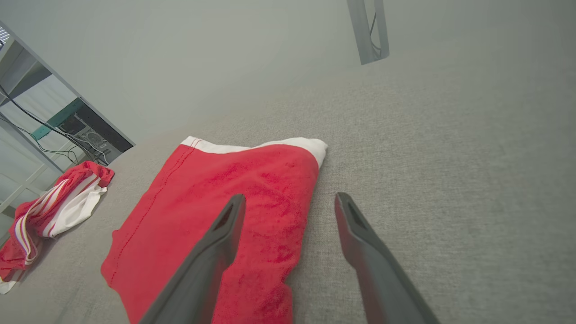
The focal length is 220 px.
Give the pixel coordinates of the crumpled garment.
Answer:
(54, 212)

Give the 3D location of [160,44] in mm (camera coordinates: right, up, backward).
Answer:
(-359, 380, -616)

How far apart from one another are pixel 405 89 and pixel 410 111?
0.040m

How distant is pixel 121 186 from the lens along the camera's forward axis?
1.192 ft

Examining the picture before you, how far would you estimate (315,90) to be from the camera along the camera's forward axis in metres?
0.301

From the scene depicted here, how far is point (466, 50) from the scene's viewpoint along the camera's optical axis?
0.720ft

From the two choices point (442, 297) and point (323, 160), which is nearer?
point (442, 297)

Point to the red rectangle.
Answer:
(216, 212)

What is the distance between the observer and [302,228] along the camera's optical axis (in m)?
0.139

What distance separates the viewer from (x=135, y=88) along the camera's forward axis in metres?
0.744

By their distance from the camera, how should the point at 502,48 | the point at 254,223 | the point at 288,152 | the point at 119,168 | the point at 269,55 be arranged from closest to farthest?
1. the point at 254,223
2. the point at 288,152
3. the point at 502,48
4. the point at 119,168
5. the point at 269,55

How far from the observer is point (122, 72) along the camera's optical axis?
705 mm

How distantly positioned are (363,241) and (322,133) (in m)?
0.154

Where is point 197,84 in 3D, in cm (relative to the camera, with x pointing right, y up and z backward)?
(-28.4, 29.7, -69.3)

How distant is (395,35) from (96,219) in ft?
2.258

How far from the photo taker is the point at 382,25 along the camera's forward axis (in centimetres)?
49.9

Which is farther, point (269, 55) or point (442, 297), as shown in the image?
point (269, 55)

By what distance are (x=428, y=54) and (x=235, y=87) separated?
55.2 centimetres

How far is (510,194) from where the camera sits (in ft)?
0.358
